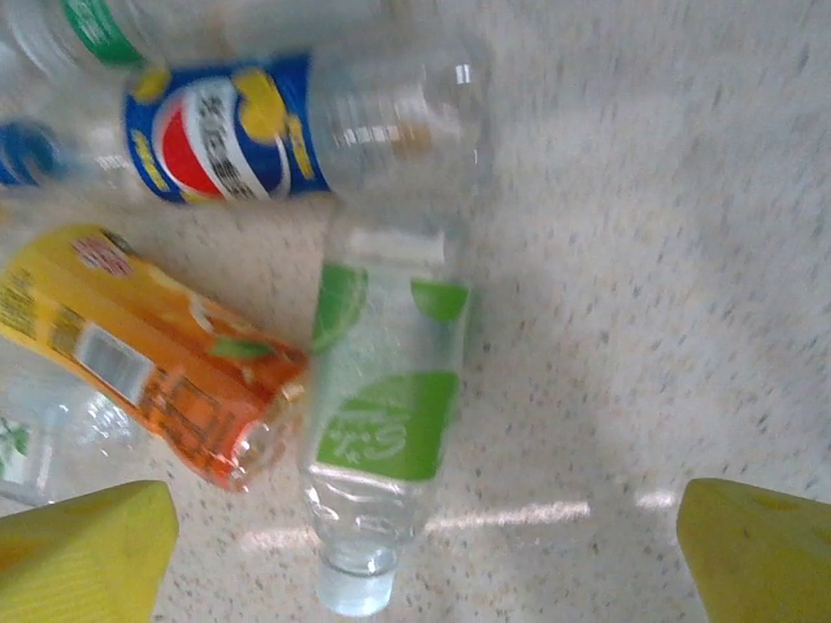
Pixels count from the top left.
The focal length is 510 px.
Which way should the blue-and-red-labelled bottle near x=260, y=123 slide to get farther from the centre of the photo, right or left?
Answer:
Left
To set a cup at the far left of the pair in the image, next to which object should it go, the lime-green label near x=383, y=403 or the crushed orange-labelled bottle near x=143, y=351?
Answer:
The crushed orange-labelled bottle
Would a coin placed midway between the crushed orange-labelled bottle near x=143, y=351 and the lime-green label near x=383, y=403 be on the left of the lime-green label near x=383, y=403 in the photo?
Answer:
Yes
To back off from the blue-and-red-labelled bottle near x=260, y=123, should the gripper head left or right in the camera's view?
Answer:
Right
